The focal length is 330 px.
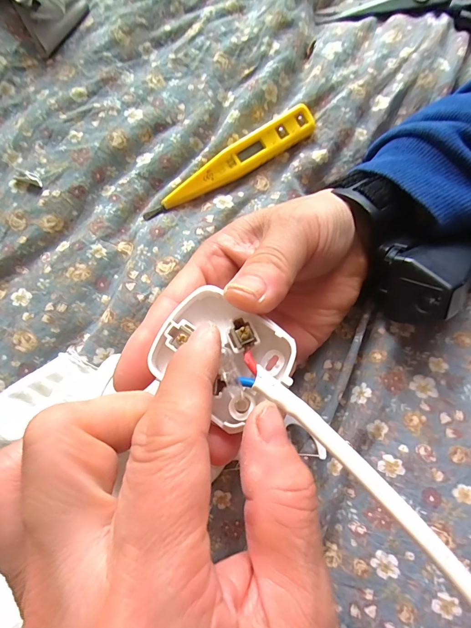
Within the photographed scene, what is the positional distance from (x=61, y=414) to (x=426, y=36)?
1.027ft

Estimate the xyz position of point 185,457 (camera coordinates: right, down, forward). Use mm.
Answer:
(-13, 36, 83)

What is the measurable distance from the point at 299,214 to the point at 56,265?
0.484 ft

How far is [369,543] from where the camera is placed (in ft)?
0.546

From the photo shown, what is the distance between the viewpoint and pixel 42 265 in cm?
20.4

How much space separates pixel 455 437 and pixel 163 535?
0.159m

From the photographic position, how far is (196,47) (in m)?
0.232

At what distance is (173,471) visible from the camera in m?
0.080

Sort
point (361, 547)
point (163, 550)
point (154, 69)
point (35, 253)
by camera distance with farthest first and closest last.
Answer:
point (154, 69), point (35, 253), point (361, 547), point (163, 550)

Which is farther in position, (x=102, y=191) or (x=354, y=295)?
(x=102, y=191)

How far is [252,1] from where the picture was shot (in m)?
0.238

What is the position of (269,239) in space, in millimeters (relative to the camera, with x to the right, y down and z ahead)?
(15, -32, 143)

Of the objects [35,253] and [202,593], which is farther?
[35,253]

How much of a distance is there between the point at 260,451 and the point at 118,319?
0.122 m

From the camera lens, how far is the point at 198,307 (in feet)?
0.448

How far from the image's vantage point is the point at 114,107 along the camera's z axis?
0.223m

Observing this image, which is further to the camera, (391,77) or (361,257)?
(391,77)

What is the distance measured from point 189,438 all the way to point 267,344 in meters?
0.056

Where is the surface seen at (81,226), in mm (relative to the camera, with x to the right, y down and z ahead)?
(-99, -56, 212)

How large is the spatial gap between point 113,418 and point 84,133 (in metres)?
0.204

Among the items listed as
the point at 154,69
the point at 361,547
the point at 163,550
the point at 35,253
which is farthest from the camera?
the point at 154,69

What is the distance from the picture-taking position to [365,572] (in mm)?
164

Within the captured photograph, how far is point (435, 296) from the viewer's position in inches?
5.93
